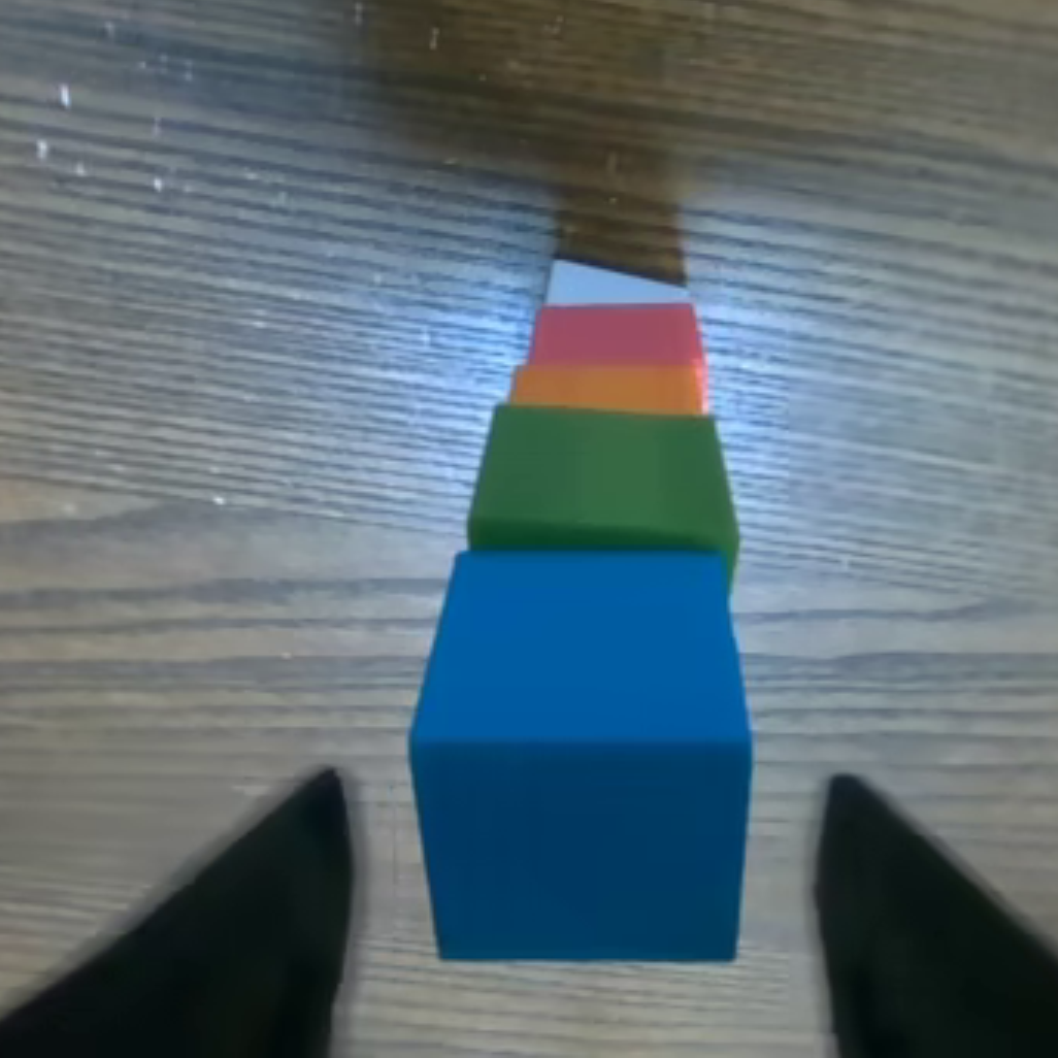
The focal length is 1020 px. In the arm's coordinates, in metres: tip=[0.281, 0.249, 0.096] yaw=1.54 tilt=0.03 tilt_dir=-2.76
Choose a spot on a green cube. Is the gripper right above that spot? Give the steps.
Green cube: at (601, 481)
Where the gripper would land: (589, 822)
Gap right in the picture: about 0.000 m
Gap up in the picture: about 0.027 m
Picture right, in the arm's axes = (cos(yaw), sin(yaw)) = (cos(1.54), sin(1.54)) = (0.031, 1.000)
Picture up, in the arm's axes = (-sin(yaw), cos(yaw)) = (-1.000, 0.031)
Move = gap right * picture right + gap up * picture up = 0.000 * (0.031, 1.000) + 0.027 * (-1.000, 0.031) = (-0.027, 0.001) m
Target = tip + move = (0.281, 0.249) + (-0.027, 0.001) = (0.254, 0.250) m
Length of the move = sqrt((-0.027)^2 + 0.001^2) = 0.027 m
Lined up (within 0.02 m)? 0.027 >= 0.02, so no
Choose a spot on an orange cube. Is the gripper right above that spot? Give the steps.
Orange cube: at (657, 391)
Where the gripper would land: (589, 822)
Gap right in the picture: about 0.007 m
Gap up in the picture: about 0.029 m
Picture right, in the arm's axes = (cos(yaw), sin(yaw)) = (cos(1.54), sin(1.54)) = (0.031, 1.000)
Picture up, in the arm's axes = (-sin(yaw), cos(yaw)) = (-1.000, 0.031)
Move = gap right * picture right + gap up * picture up = 0.007 * (0.031, 1.000) + 0.029 * (-1.000, 0.031) = (-0.029, 0.008) m
Target = tip + move = (0.281, 0.249) + (-0.029, 0.008) = (0.252, 0.257) m
Length of the move = sqrt((-0.029)^2 + 0.008^2) = 0.030 m
Lined up (within 0.02 m)? 0.030 >= 0.02, so no
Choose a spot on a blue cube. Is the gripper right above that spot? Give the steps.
Blue cube: at (580, 722)
Where the gripper would land: (589, 822)
Gap right in the picture: about -0.001 m
Gap up in the picture: about 0.022 m
Picture right, in the arm's axes = (cos(yaw), sin(yaw)) = (cos(1.54), sin(1.54)) = (0.031, 1.000)
Picture up, in the arm's axes = (-sin(yaw), cos(yaw)) = (-1.000, 0.031)
Move = gap right * picture right + gap up * picture up = -0.001 * (0.031, 1.000) + 0.022 * (-1.000, 0.031) = (-0.022, 0.000) m
Target = tip + move = (0.281, 0.249) + (-0.022, 0.000) = (0.259, 0.249) m
Length of the move = sqrt((-0.022)^2 + 0.000^2) = 0.022 m
Lined up (within 0.02 m)? 0.022 >= 0.02, so no
